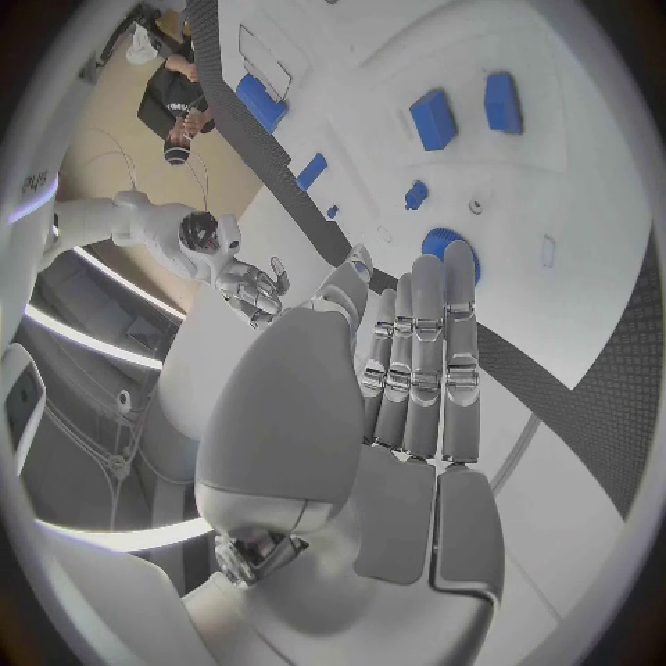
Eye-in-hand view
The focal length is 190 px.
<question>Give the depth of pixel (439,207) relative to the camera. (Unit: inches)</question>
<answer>~4.9 in.</answer>
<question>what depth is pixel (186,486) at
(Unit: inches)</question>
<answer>~58.6 in.</answer>
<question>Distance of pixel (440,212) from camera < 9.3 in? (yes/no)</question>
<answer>Yes.</answer>
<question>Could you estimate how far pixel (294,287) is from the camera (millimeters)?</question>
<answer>~1395 mm.</answer>
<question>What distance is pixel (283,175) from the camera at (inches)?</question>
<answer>~14.3 in.</answer>
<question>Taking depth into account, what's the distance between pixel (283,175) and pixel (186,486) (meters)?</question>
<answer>~2.547 m.</answer>
